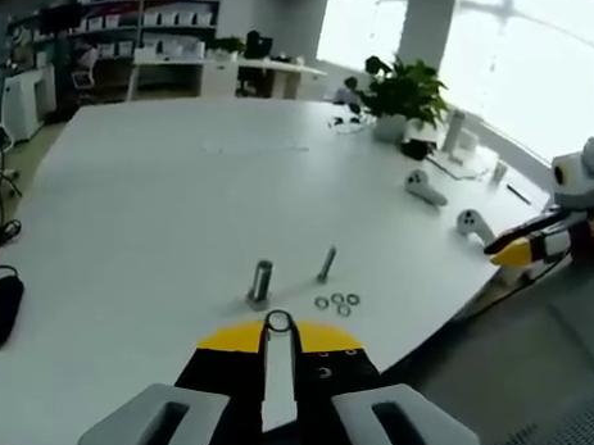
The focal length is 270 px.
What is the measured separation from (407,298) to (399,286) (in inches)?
0.95

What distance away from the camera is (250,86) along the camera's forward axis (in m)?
3.921

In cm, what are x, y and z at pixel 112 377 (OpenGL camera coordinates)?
(-18.6, -16.8, -20.0)

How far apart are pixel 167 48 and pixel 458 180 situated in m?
5.418

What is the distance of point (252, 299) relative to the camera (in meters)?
0.327

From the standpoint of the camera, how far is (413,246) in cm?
49.4

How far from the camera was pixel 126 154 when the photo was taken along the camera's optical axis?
55.5 cm

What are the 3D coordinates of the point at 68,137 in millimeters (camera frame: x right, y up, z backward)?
(-682, 242, -570)

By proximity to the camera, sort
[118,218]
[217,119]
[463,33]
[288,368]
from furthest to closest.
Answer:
1. [463,33]
2. [217,119]
3. [118,218]
4. [288,368]

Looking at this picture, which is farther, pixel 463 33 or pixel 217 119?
pixel 463 33

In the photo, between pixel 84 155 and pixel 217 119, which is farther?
pixel 217 119

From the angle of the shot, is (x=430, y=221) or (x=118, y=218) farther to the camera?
(x=430, y=221)

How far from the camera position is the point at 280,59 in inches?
146.11

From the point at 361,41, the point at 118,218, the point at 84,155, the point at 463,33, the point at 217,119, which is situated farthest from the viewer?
the point at 361,41

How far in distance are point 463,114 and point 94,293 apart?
139.7 centimetres

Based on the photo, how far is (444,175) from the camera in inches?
34.92

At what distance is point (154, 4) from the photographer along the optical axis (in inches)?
132.92

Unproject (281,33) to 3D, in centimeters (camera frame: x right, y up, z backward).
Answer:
(-24.7, 383.2, -458.2)

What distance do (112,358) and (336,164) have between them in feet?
2.199

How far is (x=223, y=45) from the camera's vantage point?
2802 millimetres

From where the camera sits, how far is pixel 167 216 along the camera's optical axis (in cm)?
41.9

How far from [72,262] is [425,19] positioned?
3263 mm

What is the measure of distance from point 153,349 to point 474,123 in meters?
2.809
